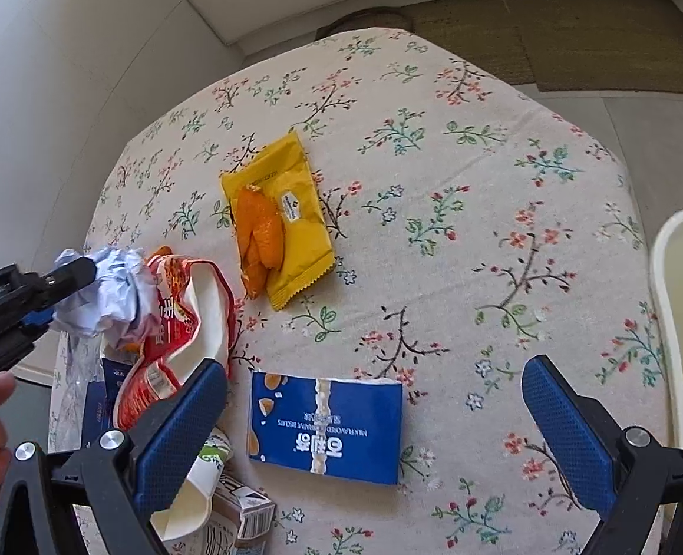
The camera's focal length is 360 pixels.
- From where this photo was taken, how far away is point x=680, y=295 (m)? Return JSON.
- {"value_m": 0.145}
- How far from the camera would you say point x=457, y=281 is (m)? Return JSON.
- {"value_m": 0.199}
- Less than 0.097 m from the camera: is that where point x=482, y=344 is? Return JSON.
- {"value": false}
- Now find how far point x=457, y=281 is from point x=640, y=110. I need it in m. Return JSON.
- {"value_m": 0.554}
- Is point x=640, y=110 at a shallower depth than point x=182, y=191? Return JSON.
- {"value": false}
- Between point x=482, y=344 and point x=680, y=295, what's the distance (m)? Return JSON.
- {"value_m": 0.133}
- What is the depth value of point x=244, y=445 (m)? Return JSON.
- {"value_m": 0.222}
